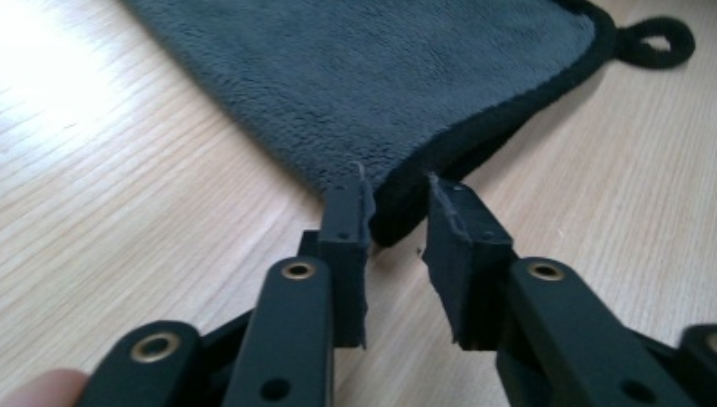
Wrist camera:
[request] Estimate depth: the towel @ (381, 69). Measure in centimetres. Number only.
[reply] 16.5
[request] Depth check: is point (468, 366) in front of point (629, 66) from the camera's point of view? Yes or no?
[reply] yes
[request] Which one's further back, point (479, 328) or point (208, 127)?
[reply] point (208, 127)
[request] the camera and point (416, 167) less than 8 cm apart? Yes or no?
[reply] no
